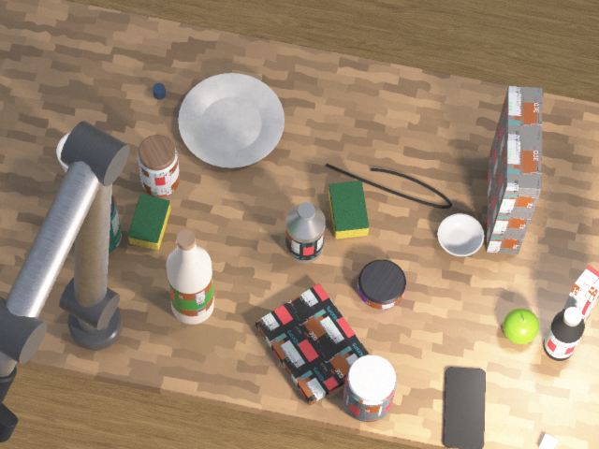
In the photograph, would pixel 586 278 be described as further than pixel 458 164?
No

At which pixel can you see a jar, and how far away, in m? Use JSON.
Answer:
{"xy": [158, 166], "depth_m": 3.059}

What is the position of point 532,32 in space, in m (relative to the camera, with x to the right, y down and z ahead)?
(0.561, -0.464, 4.184)

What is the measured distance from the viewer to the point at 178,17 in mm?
4180

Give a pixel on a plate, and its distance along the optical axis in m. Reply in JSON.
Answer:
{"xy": [231, 120], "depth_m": 3.232}

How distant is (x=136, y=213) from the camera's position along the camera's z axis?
3.116 metres

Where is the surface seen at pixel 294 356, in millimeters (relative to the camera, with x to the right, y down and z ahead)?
(-9, 231, 3032)

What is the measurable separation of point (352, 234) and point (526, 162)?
0.386 meters

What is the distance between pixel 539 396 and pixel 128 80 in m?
0.963

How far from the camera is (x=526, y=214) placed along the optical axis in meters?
2.979

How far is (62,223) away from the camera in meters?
2.548

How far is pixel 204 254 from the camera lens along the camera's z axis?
290.3 centimetres

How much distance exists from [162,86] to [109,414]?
879 mm

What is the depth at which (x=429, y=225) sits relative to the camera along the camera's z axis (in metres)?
3.160

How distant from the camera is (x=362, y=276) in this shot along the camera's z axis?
308.0 cm

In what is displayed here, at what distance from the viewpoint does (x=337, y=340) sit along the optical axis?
304.6 centimetres

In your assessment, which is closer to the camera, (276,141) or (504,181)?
(504,181)

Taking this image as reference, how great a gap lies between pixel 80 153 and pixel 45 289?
0.206 meters
